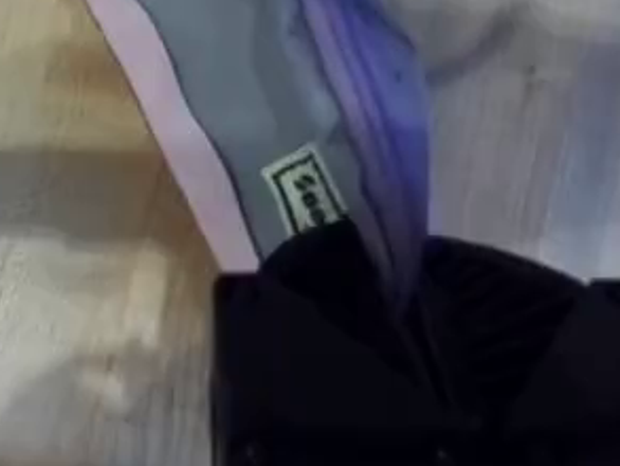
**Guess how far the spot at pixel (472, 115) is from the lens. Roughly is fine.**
approximately 11 inches

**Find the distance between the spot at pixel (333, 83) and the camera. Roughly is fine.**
approximately 7 inches

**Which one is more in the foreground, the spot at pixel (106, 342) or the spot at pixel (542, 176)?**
the spot at pixel (106, 342)

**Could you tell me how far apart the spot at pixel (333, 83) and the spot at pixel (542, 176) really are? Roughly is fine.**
approximately 5 inches

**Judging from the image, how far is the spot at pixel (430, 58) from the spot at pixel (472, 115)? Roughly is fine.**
approximately 1 inch

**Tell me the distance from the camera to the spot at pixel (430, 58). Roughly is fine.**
approximately 11 inches

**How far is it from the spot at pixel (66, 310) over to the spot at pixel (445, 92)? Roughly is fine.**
approximately 6 inches

